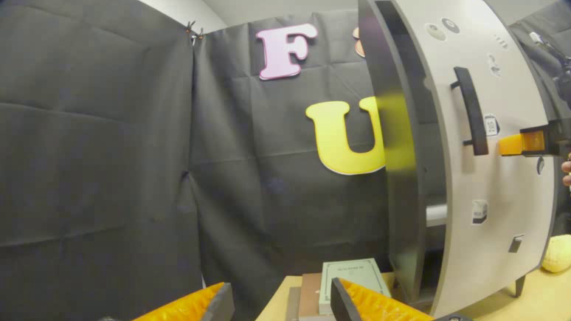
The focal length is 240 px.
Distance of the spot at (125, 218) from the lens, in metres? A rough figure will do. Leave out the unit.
0.65
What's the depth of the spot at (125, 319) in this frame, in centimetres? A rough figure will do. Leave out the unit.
49
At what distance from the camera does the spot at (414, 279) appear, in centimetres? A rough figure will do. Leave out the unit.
40
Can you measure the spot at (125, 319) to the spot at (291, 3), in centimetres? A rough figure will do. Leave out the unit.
336
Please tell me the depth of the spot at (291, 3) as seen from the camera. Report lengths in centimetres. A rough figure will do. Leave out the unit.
226
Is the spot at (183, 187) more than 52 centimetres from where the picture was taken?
Yes
